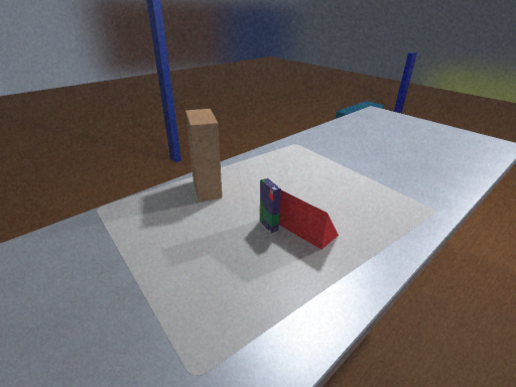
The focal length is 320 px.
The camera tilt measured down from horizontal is 32°.
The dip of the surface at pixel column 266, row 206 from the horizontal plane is 90°.
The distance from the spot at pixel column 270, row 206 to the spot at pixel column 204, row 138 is 19 centimetres.
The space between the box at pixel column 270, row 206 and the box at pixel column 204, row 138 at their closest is 12 centimetres.
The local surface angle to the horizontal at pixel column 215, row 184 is 90°.
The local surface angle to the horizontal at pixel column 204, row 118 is 0°.
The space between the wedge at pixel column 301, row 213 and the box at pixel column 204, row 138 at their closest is 13 centimetres.
